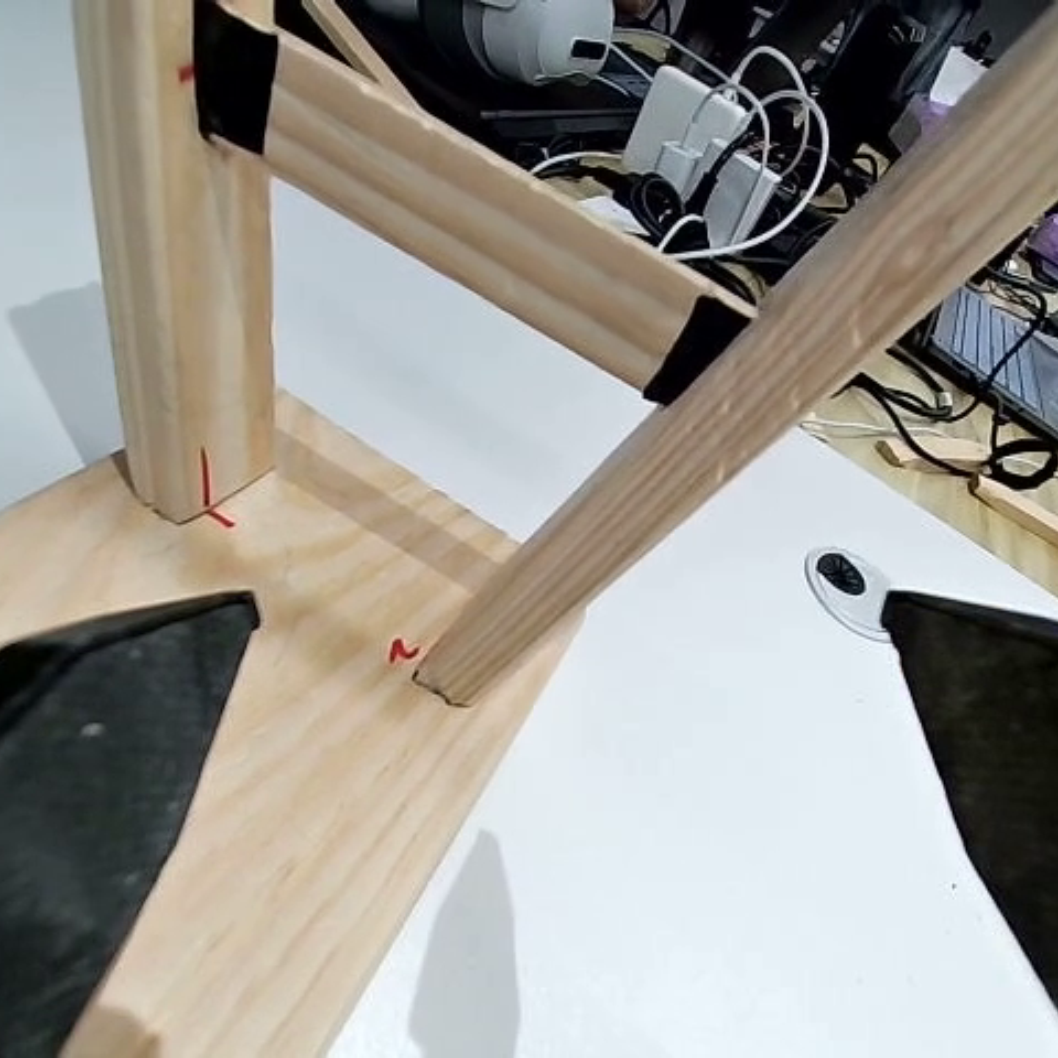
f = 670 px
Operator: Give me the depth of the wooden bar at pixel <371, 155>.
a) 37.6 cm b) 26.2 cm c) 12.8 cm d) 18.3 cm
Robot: c) 12.8 cm
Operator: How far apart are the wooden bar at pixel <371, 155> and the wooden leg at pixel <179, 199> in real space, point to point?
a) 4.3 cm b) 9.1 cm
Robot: a) 4.3 cm
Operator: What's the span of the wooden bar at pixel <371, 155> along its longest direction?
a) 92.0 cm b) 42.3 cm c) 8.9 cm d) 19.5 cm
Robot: c) 8.9 cm
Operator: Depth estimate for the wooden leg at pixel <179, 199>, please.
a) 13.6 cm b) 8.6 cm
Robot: a) 13.6 cm
